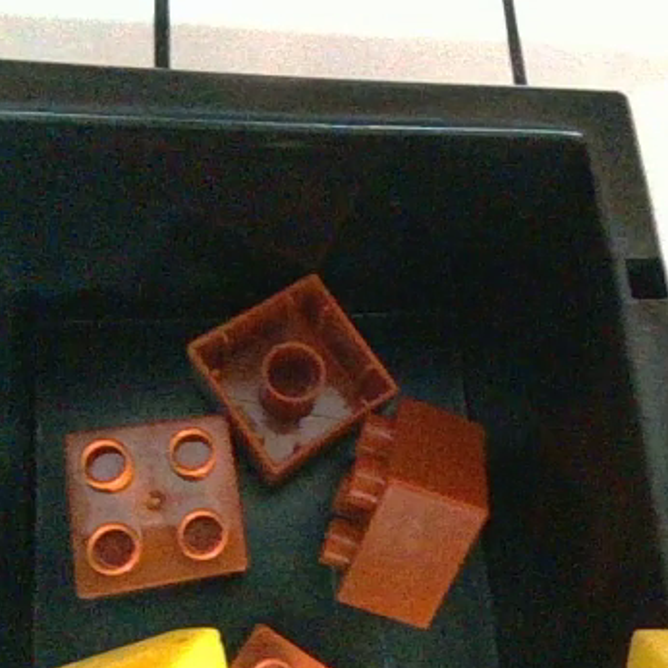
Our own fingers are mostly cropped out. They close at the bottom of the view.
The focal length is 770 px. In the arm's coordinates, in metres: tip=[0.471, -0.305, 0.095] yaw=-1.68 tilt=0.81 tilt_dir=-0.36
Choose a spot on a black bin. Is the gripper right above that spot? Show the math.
Black bin: pixel (379, 105)
Where the gripper would land: (330, 652)
Error right in the image ≈ -0.007 m (as if seen from straight overhead; perspective puts the point's pixel right of the landing spot)
Error up in the image ≈ 0.082 m
Image right, in the arm's axes = (cos(yaw), sin(yaw)) = (cos(-1.68), sin(-1.68)) = (-0.109, -0.994)
Image up, in the arm's axes = (-sin(yaw), cos(yaw)) = (0.994, -0.109)
Move = error right · image right + error up · image up = -0.007 · (-0.109, -0.994) + 0.082 · (0.994, -0.109) = (0.082, -0.002) m
Target = tip + move = (0.471, -0.305) + (0.082, -0.002) = (0.553, -0.307) m
Distance to move = √(0.082² + (-0.002)²) = 0.082 m
Lined up (within 0.02 m)? 0.082 ≥ 0.02, so no
